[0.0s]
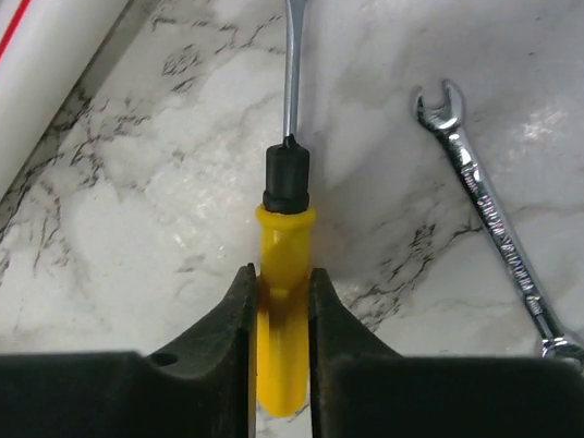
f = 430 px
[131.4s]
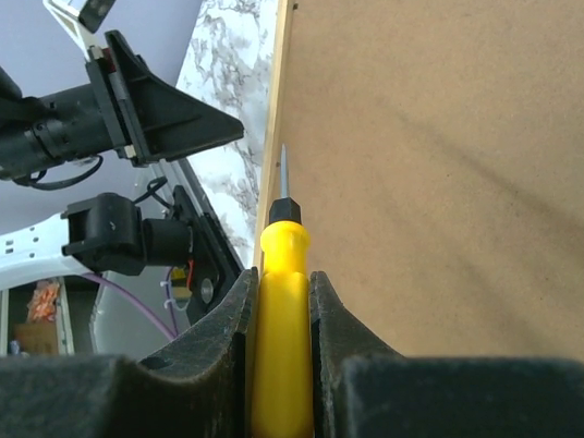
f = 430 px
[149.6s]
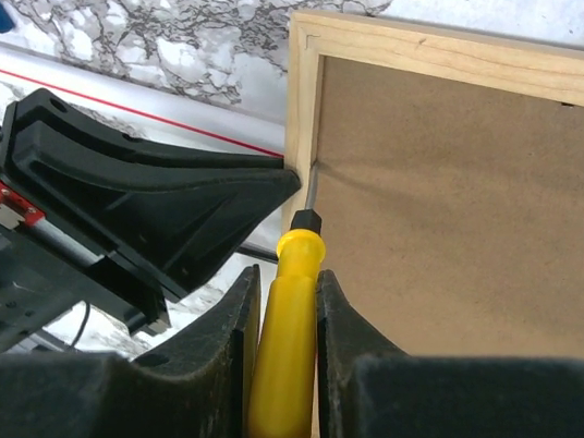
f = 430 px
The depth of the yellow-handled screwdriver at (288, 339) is 116 mm.
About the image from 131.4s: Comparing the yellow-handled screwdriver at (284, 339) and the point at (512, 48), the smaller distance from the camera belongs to the yellow-handled screwdriver at (284, 339).
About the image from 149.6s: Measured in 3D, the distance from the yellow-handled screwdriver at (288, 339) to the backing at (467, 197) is 121 mm.
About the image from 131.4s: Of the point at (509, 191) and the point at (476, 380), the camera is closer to the point at (476, 380).
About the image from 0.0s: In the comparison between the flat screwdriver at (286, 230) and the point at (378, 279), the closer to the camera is the flat screwdriver at (286, 230).
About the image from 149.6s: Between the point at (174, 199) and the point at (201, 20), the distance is 127 mm.
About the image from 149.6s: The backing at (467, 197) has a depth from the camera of 194 mm.
